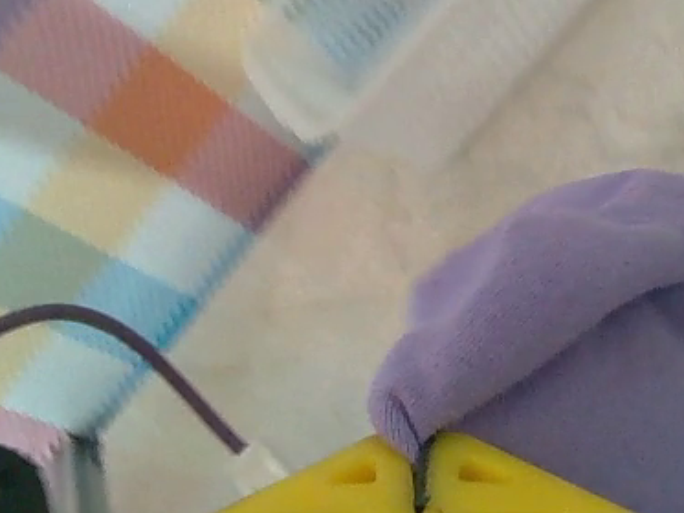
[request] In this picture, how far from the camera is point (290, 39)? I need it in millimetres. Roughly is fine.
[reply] 610 mm
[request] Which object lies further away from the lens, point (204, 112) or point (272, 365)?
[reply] point (204, 112)
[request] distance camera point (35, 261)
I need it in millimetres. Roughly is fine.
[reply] 646 mm
